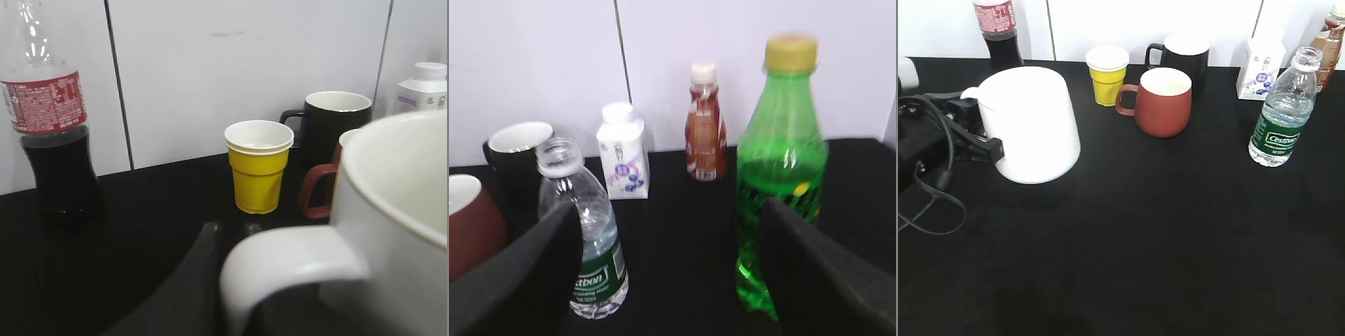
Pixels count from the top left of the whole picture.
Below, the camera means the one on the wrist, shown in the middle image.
required lateral move for the brown drink bottle at (x=704, y=144) ... Right.
the brown drink bottle at (x=704, y=144) approach depth from the fingertips ... 12 inches.
